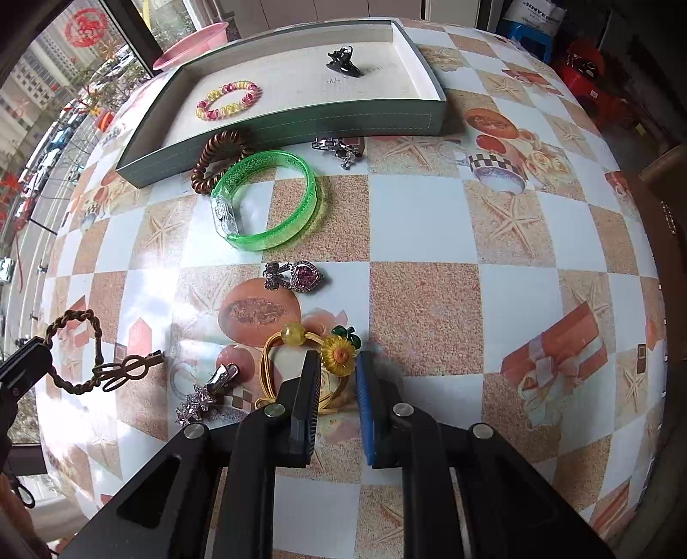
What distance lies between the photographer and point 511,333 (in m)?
0.130

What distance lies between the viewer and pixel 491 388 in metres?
0.124

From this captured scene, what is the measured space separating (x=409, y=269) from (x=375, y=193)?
2.17 inches

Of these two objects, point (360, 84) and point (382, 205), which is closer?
point (382, 205)

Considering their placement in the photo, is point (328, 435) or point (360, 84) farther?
point (360, 84)

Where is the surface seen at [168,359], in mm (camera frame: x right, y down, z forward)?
(-115, 45, 151)

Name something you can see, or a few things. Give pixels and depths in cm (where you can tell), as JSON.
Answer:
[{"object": "yellow cord hair tie", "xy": [274, 365]}, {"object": "heart-and-bow brooch", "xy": [296, 277], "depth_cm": 14.5}, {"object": "brown coil hair tie", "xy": [216, 161]}, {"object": "silver star hair clip", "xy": [204, 395], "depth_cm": 13.3}, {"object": "green translucent bangle", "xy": [268, 200]}]

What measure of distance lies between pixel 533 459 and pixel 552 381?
52 mm

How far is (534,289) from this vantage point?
133 millimetres

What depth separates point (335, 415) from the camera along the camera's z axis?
132mm

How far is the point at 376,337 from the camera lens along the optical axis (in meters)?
0.140

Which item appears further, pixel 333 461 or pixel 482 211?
pixel 482 211

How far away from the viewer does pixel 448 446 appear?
0.067 metres

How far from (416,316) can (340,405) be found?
6.3 cm

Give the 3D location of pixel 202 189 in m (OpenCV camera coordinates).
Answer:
(-0.102, -0.079, 0.171)

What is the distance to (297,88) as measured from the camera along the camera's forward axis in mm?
195

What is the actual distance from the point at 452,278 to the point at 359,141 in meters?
0.120

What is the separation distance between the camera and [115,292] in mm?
171
